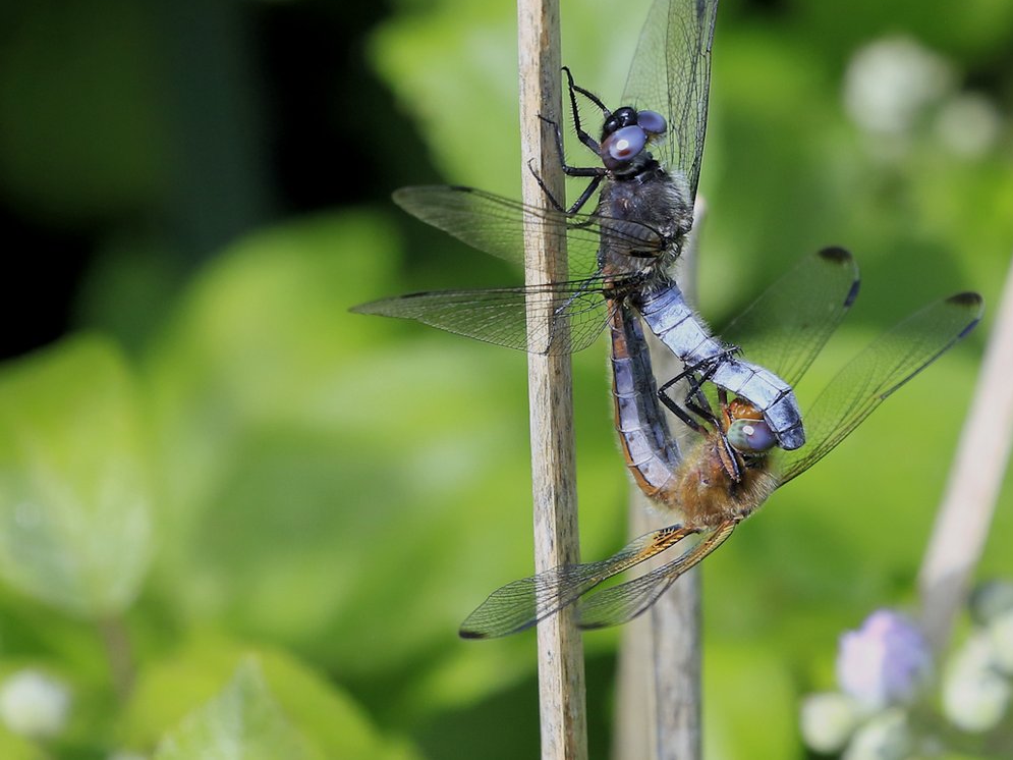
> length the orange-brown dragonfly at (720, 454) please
7.3 centimeters.
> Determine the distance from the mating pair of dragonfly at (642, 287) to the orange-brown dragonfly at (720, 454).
2.3 centimeters.
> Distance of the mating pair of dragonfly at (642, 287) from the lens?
27.3 centimeters.
